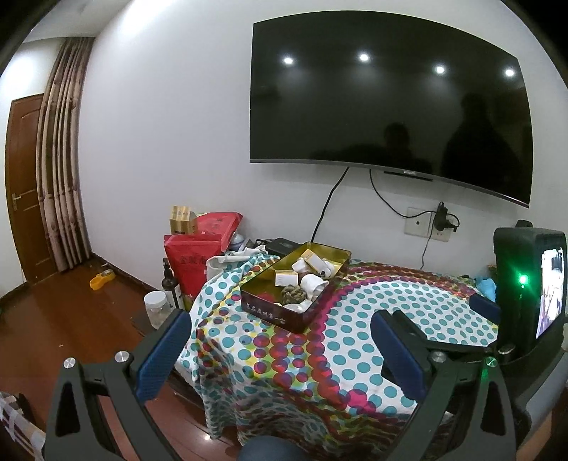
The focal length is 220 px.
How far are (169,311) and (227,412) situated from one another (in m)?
0.348

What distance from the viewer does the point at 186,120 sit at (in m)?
0.784

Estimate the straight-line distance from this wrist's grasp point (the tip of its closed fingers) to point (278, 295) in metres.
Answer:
0.383

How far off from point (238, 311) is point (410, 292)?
1.498ft

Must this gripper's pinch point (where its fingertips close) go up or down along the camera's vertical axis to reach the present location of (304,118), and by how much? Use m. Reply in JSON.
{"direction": "up", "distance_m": 0.390}

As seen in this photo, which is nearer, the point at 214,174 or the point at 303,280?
the point at 303,280

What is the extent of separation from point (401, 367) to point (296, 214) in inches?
27.75

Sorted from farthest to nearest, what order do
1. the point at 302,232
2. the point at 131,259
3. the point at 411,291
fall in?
1. the point at 131,259
2. the point at 302,232
3. the point at 411,291

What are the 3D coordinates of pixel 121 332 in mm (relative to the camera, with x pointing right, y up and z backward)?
(-998, -550, -1025)

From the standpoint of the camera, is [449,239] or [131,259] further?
[131,259]

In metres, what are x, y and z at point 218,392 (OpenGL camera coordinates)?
(-0.153, -0.364, -0.434)

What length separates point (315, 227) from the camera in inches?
29.41

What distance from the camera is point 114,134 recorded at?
1.028m

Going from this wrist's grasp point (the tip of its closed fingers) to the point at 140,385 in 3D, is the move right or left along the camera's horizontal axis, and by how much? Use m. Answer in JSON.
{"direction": "left", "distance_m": 0.053}

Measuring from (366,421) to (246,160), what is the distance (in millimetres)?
826

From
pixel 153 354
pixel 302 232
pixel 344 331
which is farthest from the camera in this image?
pixel 302 232

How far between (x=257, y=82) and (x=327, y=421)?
0.867 meters

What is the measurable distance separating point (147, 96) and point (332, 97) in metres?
1.012

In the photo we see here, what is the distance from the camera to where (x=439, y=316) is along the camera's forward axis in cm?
41.3

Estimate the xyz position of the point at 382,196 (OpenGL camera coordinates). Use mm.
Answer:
(323, 151, -623)

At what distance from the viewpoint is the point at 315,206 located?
2.372ft

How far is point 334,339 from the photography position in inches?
15.11

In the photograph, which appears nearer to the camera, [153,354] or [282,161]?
[153,354]

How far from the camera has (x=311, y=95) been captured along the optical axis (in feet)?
1.655

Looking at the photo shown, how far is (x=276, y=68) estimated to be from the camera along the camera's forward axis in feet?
1.645

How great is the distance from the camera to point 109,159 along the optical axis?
112.7 cm

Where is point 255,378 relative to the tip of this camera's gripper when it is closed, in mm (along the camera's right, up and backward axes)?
(-42, -192, -187)
